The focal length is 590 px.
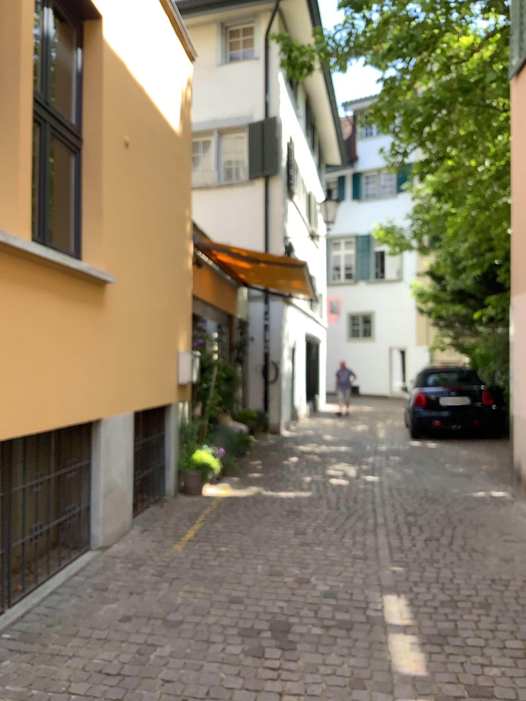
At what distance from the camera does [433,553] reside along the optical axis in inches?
174

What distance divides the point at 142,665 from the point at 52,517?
149 cm

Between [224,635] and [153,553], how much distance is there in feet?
4.58

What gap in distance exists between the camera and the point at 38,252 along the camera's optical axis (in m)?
3.44

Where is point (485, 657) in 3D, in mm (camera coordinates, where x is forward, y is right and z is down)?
(2914, 1091, 1526)

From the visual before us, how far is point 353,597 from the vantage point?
3609 mm

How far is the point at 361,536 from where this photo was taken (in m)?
4.85

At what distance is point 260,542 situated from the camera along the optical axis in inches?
184

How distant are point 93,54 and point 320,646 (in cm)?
436

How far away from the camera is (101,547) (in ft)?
14.5

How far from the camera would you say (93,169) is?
4.53 m

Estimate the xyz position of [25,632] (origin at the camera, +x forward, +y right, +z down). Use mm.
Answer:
(3082, -1251, 1485)

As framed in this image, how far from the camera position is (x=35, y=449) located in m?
3.62

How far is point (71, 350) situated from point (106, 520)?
145 centimetres

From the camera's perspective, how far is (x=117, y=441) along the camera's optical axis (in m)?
4.72

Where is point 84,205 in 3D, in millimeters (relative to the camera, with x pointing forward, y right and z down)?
(4473, -1359, -1085)
